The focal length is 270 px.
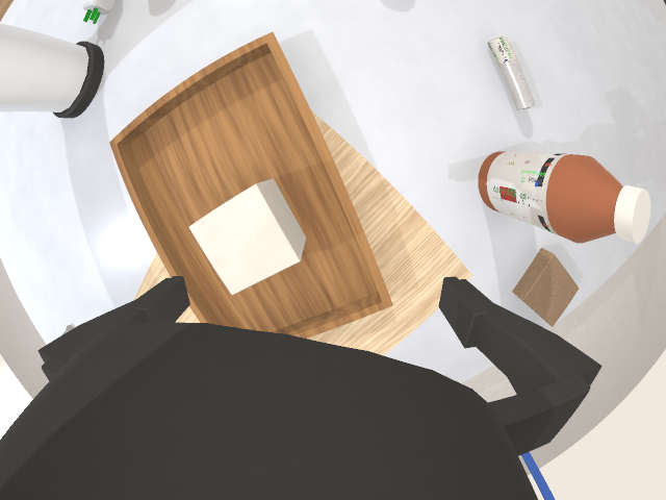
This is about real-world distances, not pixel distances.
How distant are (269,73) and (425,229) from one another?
0.614ft

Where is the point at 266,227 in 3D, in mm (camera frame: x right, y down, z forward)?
(-41, -14, 159)

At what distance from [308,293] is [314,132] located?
0.137 metres

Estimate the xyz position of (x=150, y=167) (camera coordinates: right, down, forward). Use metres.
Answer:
(-0.166, -0.075, 0.194)

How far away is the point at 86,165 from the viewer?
0.189m

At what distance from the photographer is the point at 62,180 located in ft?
0.625

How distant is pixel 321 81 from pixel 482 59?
0.153 m

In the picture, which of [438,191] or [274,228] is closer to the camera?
[274,228]

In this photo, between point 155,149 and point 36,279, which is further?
point 36,279

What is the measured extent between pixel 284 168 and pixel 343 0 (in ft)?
0.535

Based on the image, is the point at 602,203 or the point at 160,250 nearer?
the point at 602,203

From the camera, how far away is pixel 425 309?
25.0 centimetres

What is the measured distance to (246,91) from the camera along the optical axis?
0.179 meters

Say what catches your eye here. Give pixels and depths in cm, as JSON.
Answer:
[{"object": "battery", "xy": [512, 73], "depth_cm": 16.1}, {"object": "tray", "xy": [235, 151], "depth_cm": 19.5}, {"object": "box", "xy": [546, 286], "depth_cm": 22.5}, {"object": "cube", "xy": [251, 236], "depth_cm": 16.1}, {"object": "bottle", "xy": [564, 195], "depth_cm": 11.1}]

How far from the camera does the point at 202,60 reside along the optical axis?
0.556 feet

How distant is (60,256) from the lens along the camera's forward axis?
22.0 centimetres

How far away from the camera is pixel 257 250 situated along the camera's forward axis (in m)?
0.164

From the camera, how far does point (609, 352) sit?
1230mm
